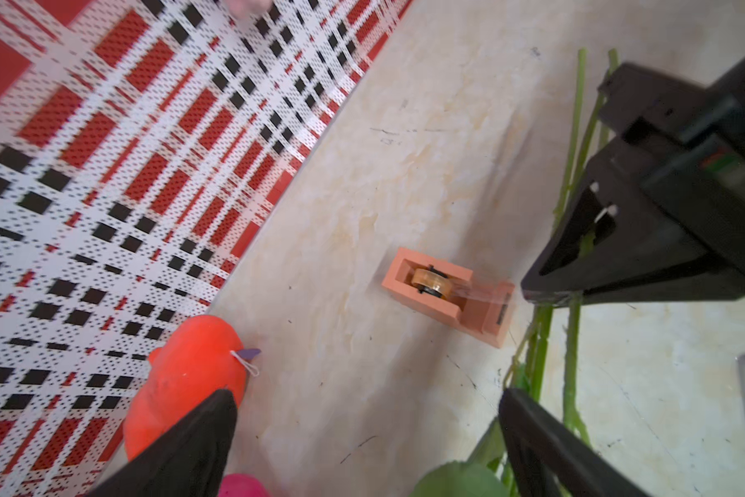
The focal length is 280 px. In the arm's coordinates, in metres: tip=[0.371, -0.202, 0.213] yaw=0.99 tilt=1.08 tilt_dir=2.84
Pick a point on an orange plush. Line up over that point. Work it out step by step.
Orange plush: pixel (187, 375)
Going straight down, the gripper lands at: (468, 418)
Offset right in the image ≈ -0.271 m
Offset up in the image ≈ 0.039 m
Image right, in the arm's axes = (cos(yaw), sin(yaw)) = (cos(0.99), sin(0.99)) = (0.549, 0.836)
Image up, in the arm's axes = (-sin(yaw), cos(yaw)) = (-0.836, 0.549)
Move = offset right · image right + offset up · image up = -0.271 · (0.549, 0.836) + 0.039 · (-0.836, 0.549) = (-0.181, -0.205) m
New position = tip + move = (0.371, -0.202) + (-0.181, -0.205) = (0.190, -0.407) m
Length of the move = √((-0.181)² + (-0.205)²) = 0.273 m
Already lined up (within 0.02 m)? 0.273 ≥ 0.02, so no
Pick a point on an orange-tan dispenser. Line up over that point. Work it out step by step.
Orange-tan dispenser: pixel (449, 297)
Going straight down, the gripper lands at: (468, 418)
Offset right in the image ≈ 0.006 m (measured in the arm's xy plane; from this camera angle, the point appears left of the landing spot)
Offset up in the image ≈ 0.089 m
Image right, in the arm's axes = (cos(yaw), sin(yaw)) = (cos(0.99), sin(0.99)) = (0.549, 0.836)
Image up, in the arm's axes = (-sin(yaw), cos(yaw)) = (-0.836, 0.549)
Move = offset right · image right + offset up · image up = 0.006 · (0.549, 0.836) + 0.089 · (-0.836, 0.549) = (-0.071, 0.054) m
New position = tip + move = (0.371, -0.202) + (-0.071, 0.054) = (0.300, -0.148) m
Length of the move = √((-0.071)² + 0.054²) = 0.089 m
Already lined up (within 0.02 m)? 0.089 ≥ 0.02, so no
